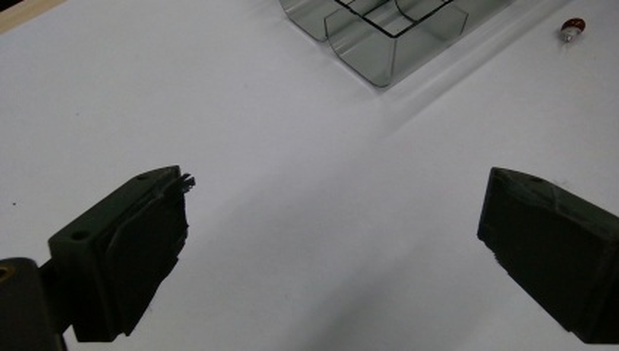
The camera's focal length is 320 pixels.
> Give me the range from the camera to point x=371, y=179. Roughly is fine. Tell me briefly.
The estimated depth of point x=371, y=179 from the camera is 175 millimeters.
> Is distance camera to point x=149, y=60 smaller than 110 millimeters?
Nope
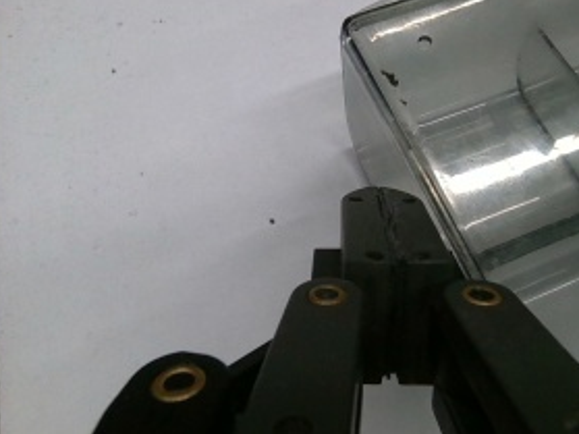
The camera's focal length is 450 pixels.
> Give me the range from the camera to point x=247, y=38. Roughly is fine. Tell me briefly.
The estimated depth of point x=247, y=38 from the camera is 178 millimeters.
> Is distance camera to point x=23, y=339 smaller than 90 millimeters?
Nope
